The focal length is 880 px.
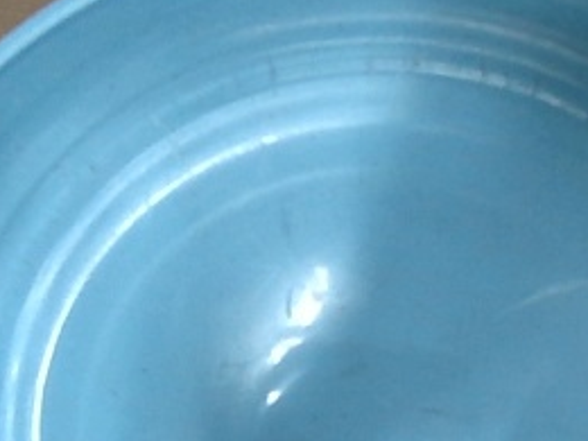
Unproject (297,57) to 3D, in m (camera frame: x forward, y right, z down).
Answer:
(0.155, 0.001, -0.027)

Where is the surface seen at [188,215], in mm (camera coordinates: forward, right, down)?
(165, -19, 0)

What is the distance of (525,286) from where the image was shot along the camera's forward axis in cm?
15.7

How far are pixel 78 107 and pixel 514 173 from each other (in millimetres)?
76

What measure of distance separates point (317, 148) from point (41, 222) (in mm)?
52

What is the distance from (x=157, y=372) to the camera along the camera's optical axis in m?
0.17

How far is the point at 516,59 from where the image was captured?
14.8 centimetres

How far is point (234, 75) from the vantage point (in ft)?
0.52

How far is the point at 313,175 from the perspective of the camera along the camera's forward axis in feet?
0.53

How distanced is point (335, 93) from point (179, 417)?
0.224ft

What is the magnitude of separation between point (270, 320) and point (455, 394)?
1.48 inches

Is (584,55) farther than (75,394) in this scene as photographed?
No

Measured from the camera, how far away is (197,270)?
0.17 m

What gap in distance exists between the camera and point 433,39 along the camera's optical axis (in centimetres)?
14.9

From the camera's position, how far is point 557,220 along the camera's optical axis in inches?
6.07

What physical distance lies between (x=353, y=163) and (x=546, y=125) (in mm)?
34

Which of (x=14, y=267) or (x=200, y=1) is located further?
(x=14, y=267)

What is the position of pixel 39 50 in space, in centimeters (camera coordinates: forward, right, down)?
(14.5, -3.9, -2.6)

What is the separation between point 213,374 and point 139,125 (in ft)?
0.16

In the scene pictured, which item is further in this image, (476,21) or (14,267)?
(14,267)

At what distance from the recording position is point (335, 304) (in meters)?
0.16
